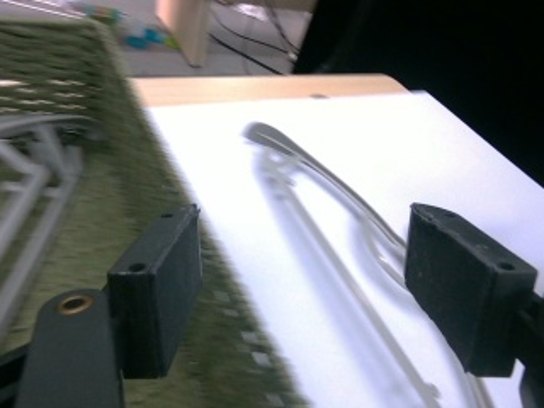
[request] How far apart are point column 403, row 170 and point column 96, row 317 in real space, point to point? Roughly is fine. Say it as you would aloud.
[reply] twenty inches
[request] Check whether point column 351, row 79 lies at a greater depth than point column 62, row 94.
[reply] yes
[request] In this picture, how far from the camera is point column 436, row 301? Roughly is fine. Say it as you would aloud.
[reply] three inches
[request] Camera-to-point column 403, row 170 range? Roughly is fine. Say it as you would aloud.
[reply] twenty inches
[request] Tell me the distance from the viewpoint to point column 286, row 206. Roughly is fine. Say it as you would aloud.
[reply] sixteen inches
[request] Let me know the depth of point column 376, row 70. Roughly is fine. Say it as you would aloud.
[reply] fifty-nine inches
